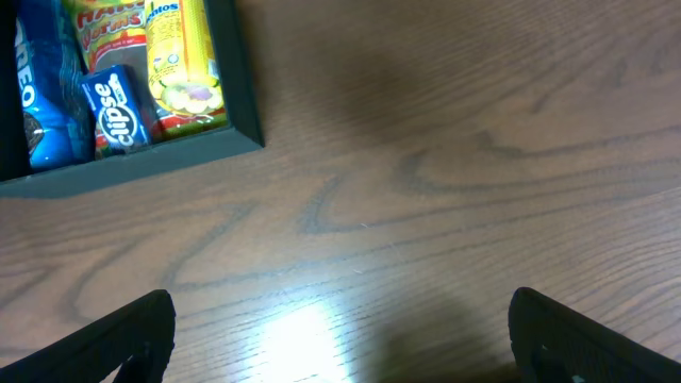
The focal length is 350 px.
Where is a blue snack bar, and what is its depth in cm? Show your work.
Pixel: (121, 127)
Opposite edges: (94, 116), (137, 104)
Apparent size = √((137 − 94)² + (116 − 104)²) = 45 px
Physical size ≈ 3.7 cm
Distance from the camera = focal length × physical size ÷ apparent size = 350 × 3.7 ÷ 45 = 28.8 cm
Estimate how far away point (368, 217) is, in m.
0.31
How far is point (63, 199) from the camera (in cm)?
32.4
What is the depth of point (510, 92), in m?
0.31
